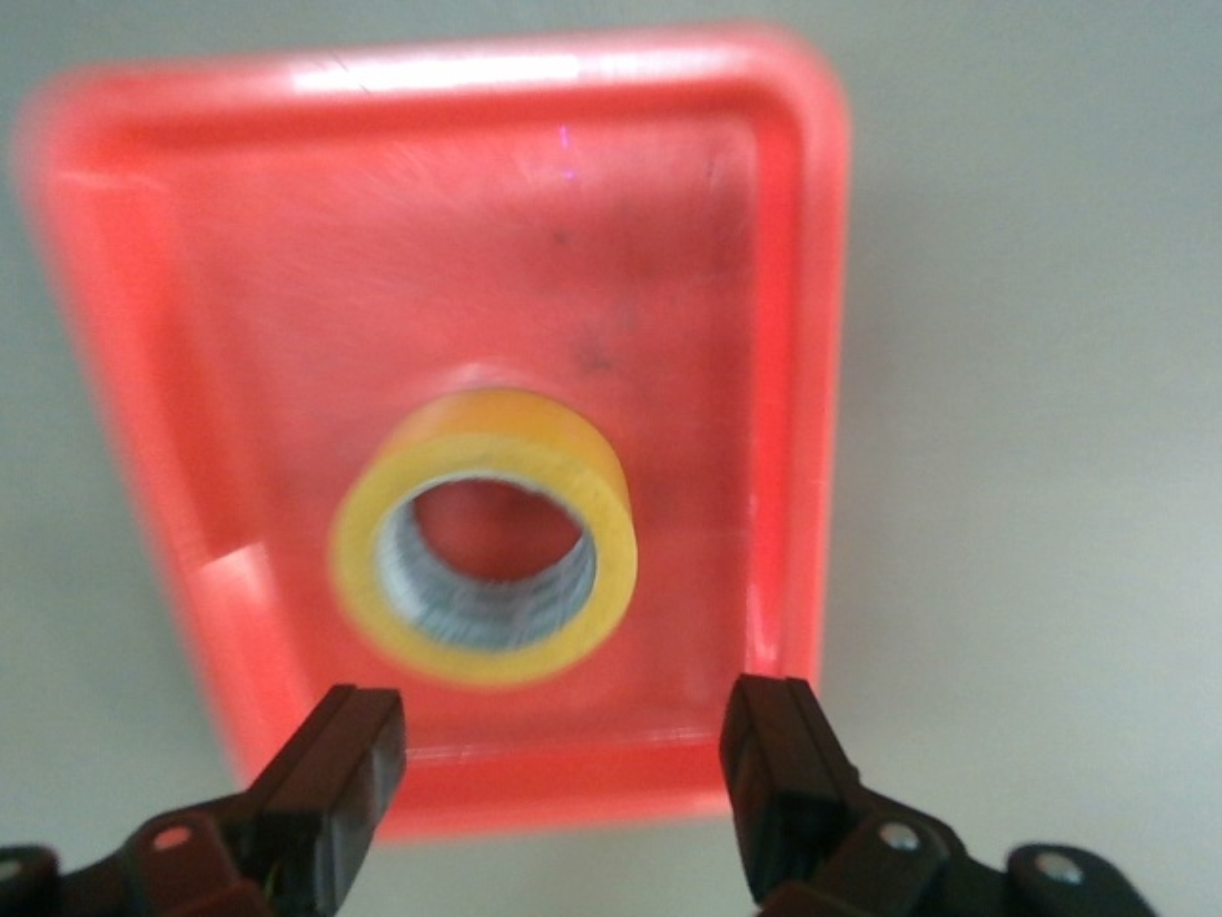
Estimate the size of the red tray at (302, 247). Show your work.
Physical size ≈ 26.9 cm
Edges: (122, 459), (831, 414)
Apparent size = √((831 − 122)² + (459 − 414)²) = 710 px
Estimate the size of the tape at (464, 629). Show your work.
Physical size ≈ 11.2 cm
Edges: (333, 537), (634, 537)
Apparent size = 634 − 333 = 301 px
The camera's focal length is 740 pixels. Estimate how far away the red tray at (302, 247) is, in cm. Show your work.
Distance = focal length × physical size / apparent size = 740 × 26.9 / 710 = 28.0 cm
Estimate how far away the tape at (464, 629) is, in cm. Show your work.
Distance = focal length × physical size / apparent size = 740 × 11.2 / 301 = 27.5 cm
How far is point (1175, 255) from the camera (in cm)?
28.9
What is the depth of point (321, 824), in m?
0.112
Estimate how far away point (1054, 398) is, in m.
0.312
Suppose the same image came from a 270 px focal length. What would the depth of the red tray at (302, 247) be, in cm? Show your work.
Distance = focal length × physical size / apparent size = 270 × 26.9 / 710 = 10.2 cm
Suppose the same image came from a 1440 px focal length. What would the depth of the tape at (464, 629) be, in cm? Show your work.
Distance = focal length × physical size / apparent size = 1440 × 11.2 / 301 = 53.6 cm
